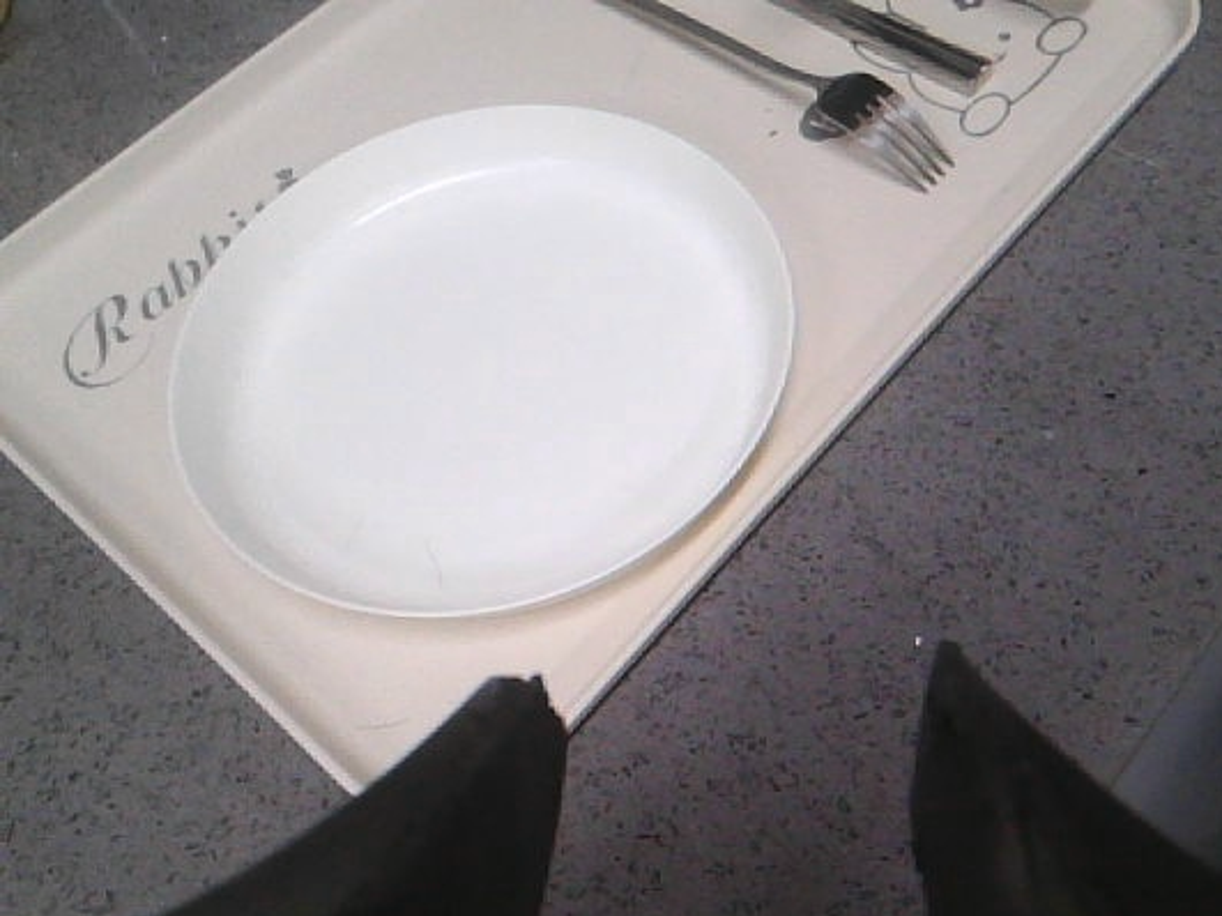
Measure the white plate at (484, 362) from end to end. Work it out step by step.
True size ≈ 18.2 cm
Edges: (185, 468), (781, 255)
Size in pixels = √((781 − 185)² + (468 − 255)²) = 633 px
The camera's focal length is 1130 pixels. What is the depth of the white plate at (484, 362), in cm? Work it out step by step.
Distance = focal length × true size ÷ size in pixels = 1130 × 18.2 ÷ 633 = 32.5 cm
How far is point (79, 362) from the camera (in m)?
0.365
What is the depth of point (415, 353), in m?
0.353
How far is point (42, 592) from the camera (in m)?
0.326
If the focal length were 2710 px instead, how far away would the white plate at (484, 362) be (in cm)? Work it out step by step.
Distance = focal length × true size ÷ size in pixels = 2710 × 18.2 ÷ 633 = 77.9 cm
